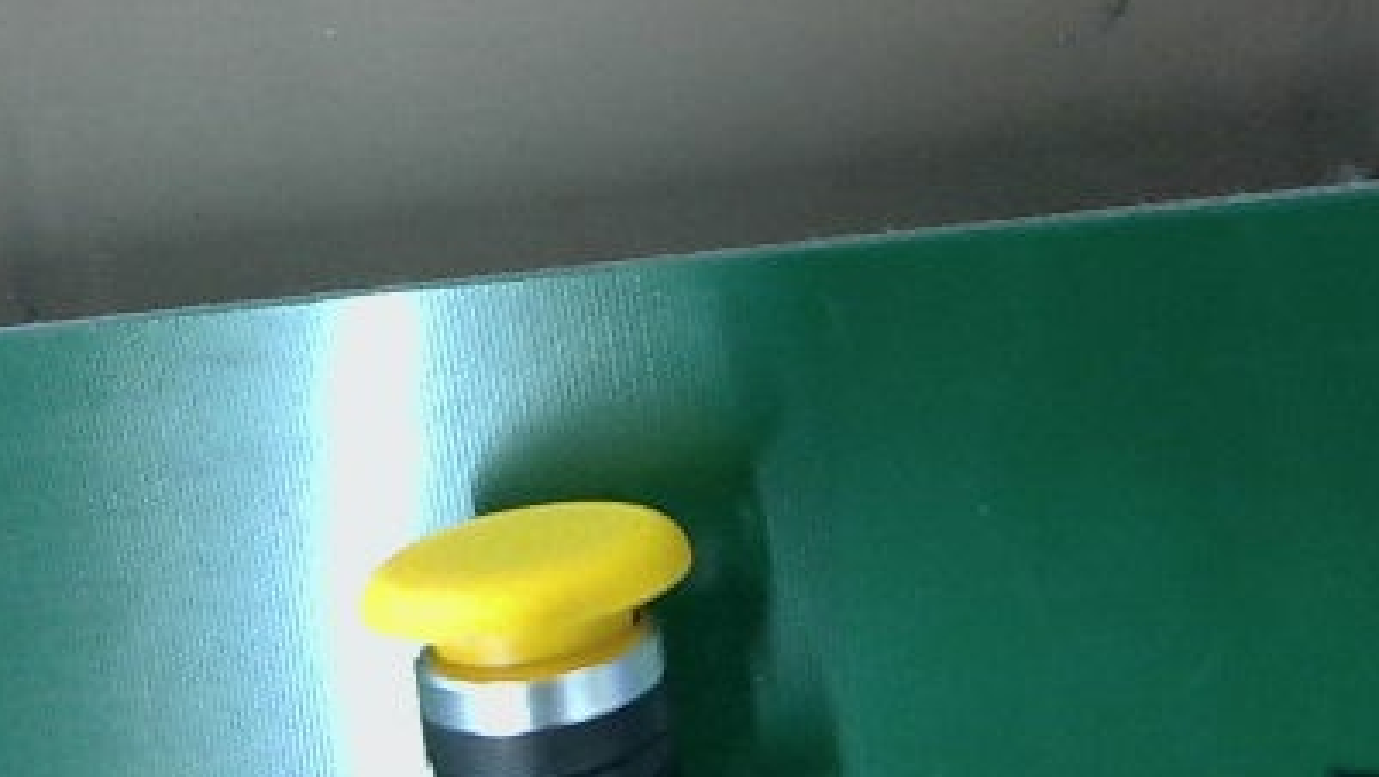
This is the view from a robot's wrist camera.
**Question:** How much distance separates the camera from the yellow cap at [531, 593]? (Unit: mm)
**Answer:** 181 millimetres.

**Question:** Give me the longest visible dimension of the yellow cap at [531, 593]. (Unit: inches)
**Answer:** 1.5 inches.

